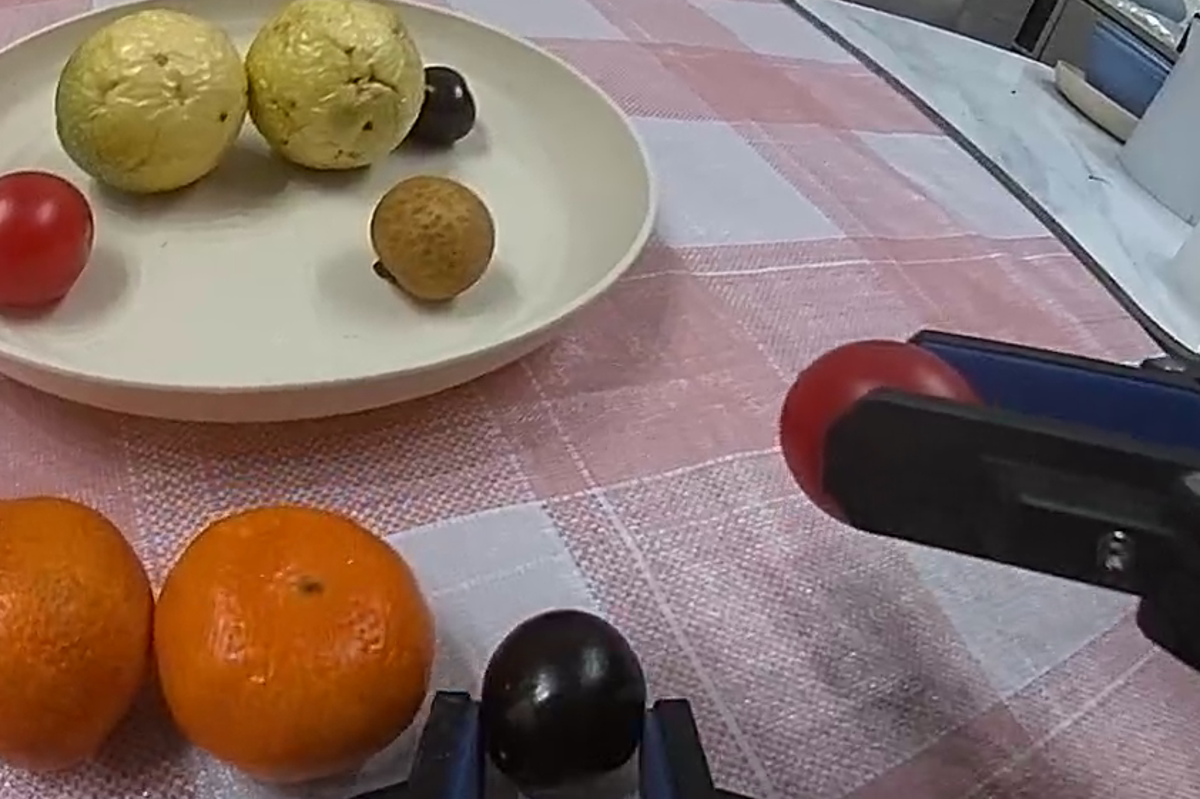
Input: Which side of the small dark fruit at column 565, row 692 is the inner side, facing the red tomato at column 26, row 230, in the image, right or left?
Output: left
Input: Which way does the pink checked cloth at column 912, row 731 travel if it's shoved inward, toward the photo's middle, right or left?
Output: left
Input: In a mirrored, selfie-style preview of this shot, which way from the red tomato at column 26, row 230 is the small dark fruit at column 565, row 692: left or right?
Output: left
